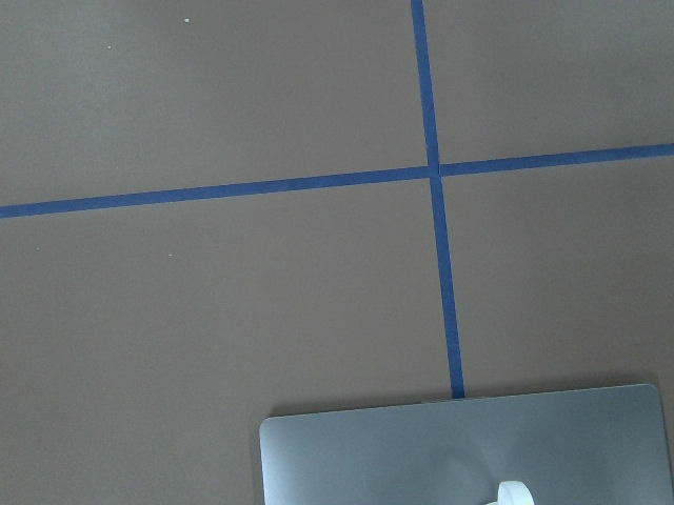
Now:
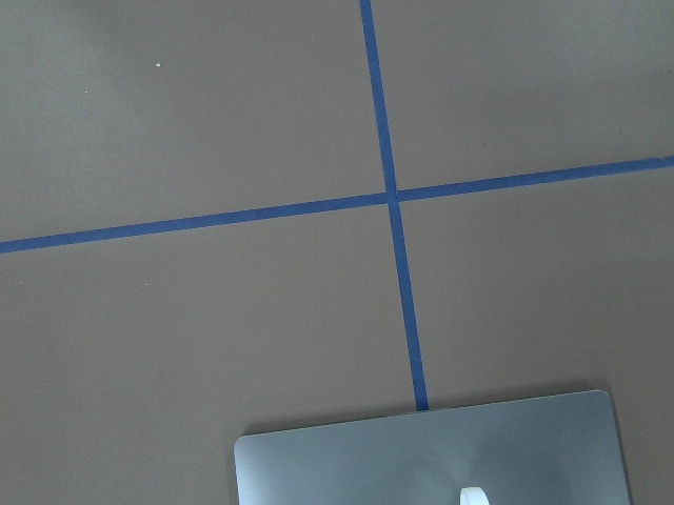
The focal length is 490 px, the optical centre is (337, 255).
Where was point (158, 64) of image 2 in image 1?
[187, 19]
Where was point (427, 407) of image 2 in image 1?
[463, 395]
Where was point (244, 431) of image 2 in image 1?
[270, 413]
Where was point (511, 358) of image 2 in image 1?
[554, 346]
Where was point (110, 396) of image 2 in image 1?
[128, 371]
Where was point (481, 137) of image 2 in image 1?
[532, 110]
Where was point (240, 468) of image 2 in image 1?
[265, 451]
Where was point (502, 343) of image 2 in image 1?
[546, 331]
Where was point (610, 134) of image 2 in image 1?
[669, 112]
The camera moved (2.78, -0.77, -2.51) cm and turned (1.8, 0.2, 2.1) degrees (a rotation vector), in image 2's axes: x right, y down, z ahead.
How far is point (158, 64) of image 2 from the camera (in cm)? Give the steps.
Match in image 1: (187, 19)
Lens distortion: small
Without the rotation = (187, 19) rotated by (-1.8, -0.2, -2.1) degrees = (179, 43)
Disparity in x = 179 - 158 = 21 px
Pixels from centre = 179 - 337 = -158 px
Depth = (focal length * move right - pixels from centre * move ahead) / disparity = (490 * 2.78 - (-158) * (-2.51)) / 21 = (1362.2 - 396.58) / 21 = 965.62 / 21 = 46.0 cm
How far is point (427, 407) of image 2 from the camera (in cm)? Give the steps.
Match in image 1: (463, 395)
Lens distortion: small
Without the rotation = (463, 395) rotated by (-1.8, -0.2, -2.1) degrees = (468, 407)
Disparity in x = 468 - 427 = 41 px
Pixels from centre = 468 - 337 = 131 px
Depth = (focal length * move right - pixels from centre * move ahead) / disparity = (490 * 2.78 - 131 * (-2.51)) / 41 = (1362.2 - (-328.81)) / 41 = 1691.01 / 41 = 41.2 cm
